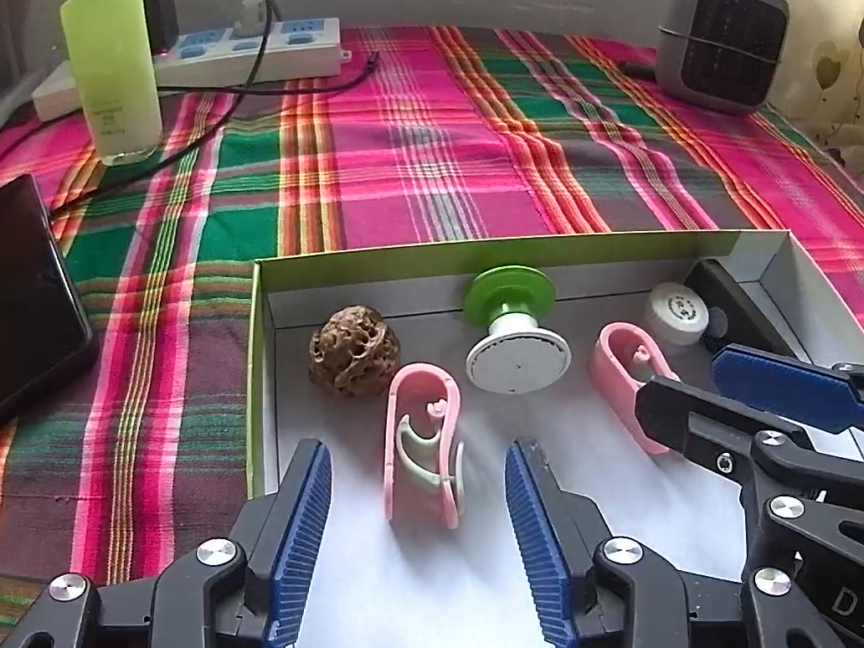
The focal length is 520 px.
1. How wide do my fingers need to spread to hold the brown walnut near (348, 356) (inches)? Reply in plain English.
For the brown walnut near (348, 356), the width is 1.1 in.
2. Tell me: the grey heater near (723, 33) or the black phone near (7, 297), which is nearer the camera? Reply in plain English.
In this photo, of the grey heater near (723, 33) and the black phone near (7, 297), the one closer to the camera is the black phone.
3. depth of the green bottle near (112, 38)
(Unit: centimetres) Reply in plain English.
The camera sees the green bottle near (112, 38) at a depth of 21.2 cm.
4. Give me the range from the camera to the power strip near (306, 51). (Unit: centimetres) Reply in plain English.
The power strip near (306, 51) lies at roughly 32.8 cm from the camera.
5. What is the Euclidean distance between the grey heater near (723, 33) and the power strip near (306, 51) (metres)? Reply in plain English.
The direct distance between the grey heater near (723, 33) and the power strip near (306, 51) works out to 0.333 m.
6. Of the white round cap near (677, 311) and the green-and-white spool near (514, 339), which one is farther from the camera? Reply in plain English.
From the camera's viewpoint, the farther of the green-and-white spool near (514, 339) and the white round cap near (677, 311) is the white round cap.
